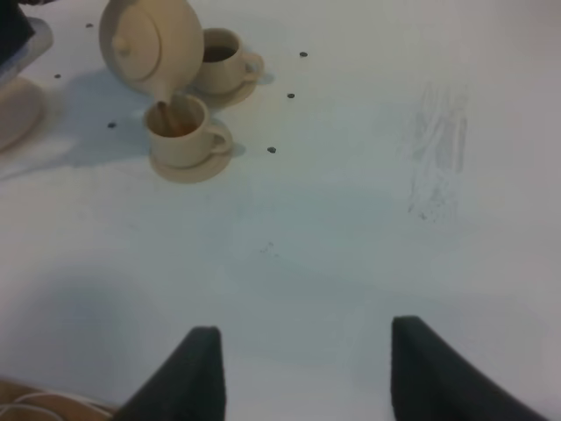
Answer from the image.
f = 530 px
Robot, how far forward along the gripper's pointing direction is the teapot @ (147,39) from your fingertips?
About 31.4 cm
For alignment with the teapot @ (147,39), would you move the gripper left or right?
Left
